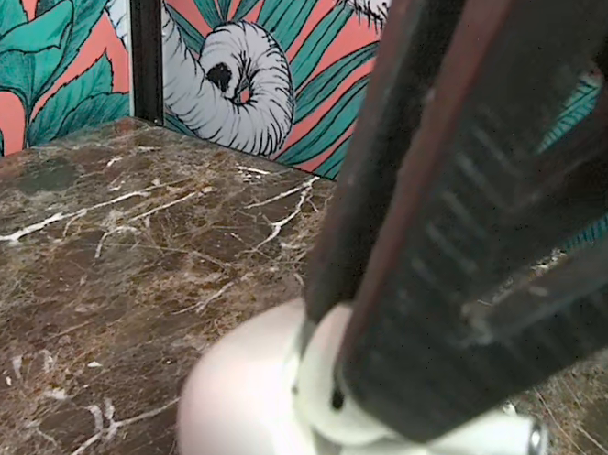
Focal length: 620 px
Which is closer: the spot at pixel column 155, row 194, the spot at pixel column 326, row 325?
the spot at pixel column 326, row 325
For this image, determine the depth of the spot at pixel column 336, row 412.
7.9 cm
How far away from the viewer does the spot at pixel column 447, row 349 sit?
6.8 cm
which of the spot at pixel column 237, row 406 and the spot at pixel column 301, row 194 does the camera see from farther away
the spot at pixel column 301, row 194
From the spot at pixel column 336, row 412, how far is the spot at pixel column 237, row 406?
1.2 cm
From this vantage point, how far off is the spot at pixel column 377, row 288?
6.6 cm
How far off is the spot at pixel column 155, row 194 from the spot at pixel column 377, row 288?
64.6 cm
Work out how far the spot at pixel column 301, row 194 is from the spot at pixel column 447, row 349.
64.5 cm
